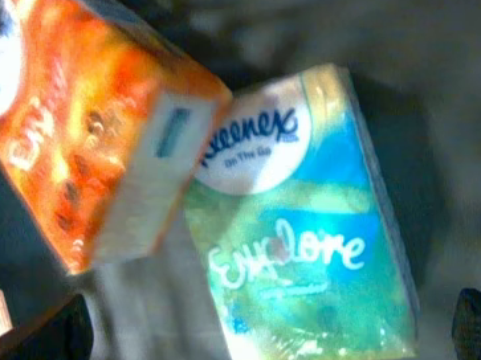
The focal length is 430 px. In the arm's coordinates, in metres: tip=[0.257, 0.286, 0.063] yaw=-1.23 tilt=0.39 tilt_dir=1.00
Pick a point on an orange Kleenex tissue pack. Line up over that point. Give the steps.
Orange Kleenex tissue pack: pixel (98, 107)
Spot straight below the gripper: (284, 289)
Offset right in the picture: about -0.036 m
Offset up in the picture: about 0.046 m
Picture right, in the arm's axes = (cos(yaw), sin(yaw)) = (cos(-1.23), sin(-1.23)) = (0.334, -0.942)
Picture up, in the arm's axes = (-sin(yaw), cos(yaw)) = (0.942, 0.334)
Move = offset right * picture right + offset up * picture up = -0.036 * (0.334, -0.942) + 0.046 * (0.942, 0.334) = (0.031, 0.049) m
Goal = tip + move = (0.257, 0.286) + (0.031, 0.049) = (0.288, 0.335) m
Length of the move = sqrt(0.031^2 + 0.049^2) = 0.058 m
Already lined up (within 0.02 m)? 0.058 >= 0.02, so no
